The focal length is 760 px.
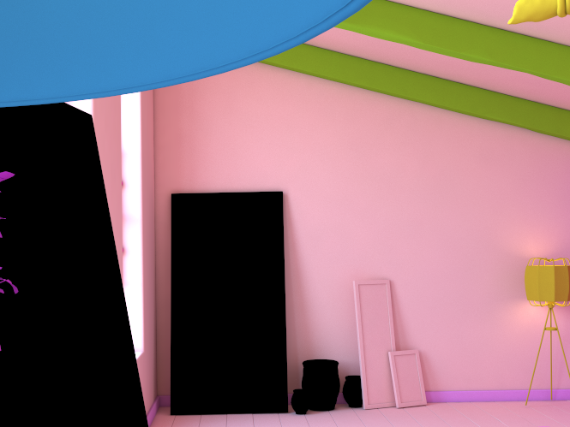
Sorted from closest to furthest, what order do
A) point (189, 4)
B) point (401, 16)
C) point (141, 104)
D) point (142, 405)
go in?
1. point (189, 4)
2. point (142, 405)
3. point (401, 16)
4. point (141, 104)

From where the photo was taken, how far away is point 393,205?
798 centimetres

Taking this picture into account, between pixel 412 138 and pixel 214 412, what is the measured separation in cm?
346

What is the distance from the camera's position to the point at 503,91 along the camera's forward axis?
791 cm

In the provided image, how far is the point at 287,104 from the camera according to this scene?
7.95 metres

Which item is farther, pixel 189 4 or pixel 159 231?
pixel 159 231

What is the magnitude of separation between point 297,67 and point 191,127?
1249 millimetres

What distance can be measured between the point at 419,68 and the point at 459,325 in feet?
8.75

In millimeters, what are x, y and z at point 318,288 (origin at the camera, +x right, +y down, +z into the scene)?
(344, 782, 7884)

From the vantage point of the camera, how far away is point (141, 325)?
6.72 m

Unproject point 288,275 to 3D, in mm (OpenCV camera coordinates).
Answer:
(33, 649, 7868)

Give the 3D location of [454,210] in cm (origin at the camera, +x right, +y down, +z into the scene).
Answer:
(176, -2, 801)

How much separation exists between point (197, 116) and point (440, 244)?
285cm

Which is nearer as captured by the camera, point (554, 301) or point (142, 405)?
point (142, 405)

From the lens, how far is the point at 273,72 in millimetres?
7959

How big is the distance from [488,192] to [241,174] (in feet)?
8.44

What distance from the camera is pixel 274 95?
7.95 m

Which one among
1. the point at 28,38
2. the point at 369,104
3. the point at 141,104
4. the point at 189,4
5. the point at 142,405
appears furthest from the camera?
the point at 369,104

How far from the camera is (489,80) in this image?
7.64m

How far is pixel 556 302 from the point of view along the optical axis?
803 centimetres

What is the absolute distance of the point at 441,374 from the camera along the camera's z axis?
7.92 meters

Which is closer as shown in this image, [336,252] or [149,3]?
[149,3]

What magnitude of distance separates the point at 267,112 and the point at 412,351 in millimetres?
2884
